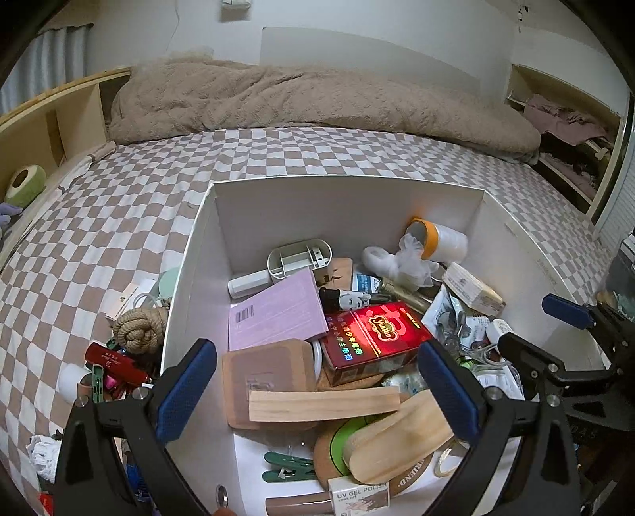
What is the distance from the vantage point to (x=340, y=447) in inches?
5.30

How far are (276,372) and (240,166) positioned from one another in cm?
43.5

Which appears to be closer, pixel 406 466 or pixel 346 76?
pixel 406 466

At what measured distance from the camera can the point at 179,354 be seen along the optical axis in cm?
10.2

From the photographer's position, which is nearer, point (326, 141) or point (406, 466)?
point (406, 466)

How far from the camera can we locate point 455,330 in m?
0.19

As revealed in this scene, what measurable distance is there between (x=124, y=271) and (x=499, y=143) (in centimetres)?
129.4

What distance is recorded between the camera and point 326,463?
0.13m

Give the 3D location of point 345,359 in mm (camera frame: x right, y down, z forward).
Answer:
(21, 59, 156)

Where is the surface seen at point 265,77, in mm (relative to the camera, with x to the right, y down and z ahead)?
(-172, -680, 639)

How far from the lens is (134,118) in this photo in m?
0.51

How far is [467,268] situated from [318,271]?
0.695 feet

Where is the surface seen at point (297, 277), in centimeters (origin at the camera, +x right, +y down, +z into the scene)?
(-1.5, 0.5, 21.0)

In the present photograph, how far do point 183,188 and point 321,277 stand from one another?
1.118ft

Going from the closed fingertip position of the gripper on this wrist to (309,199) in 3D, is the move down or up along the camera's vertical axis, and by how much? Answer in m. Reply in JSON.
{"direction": "up", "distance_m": 0.101}

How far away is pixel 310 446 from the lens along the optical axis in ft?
0.48

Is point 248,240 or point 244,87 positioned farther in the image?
point 244,87

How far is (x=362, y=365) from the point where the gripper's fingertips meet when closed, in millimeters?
50

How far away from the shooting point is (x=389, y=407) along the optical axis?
0.435ft

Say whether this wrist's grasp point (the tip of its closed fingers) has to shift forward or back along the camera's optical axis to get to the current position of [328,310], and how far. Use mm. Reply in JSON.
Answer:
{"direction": "forward", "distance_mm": 64}

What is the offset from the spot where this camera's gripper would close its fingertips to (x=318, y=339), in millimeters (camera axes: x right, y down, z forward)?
(3, 14, 40)

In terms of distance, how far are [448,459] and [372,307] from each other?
16.0cm

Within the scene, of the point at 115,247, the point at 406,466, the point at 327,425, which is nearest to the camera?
the point at 406,466

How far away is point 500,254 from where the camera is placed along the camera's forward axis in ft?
0.74

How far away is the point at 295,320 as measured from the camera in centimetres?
18.2

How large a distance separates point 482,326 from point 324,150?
50.8 cm

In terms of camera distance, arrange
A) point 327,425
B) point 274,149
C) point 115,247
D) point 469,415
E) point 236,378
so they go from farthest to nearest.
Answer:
1. point 274,149
2. point 115,247
3. point 236,378
4. point 327,425
5. point 469,415
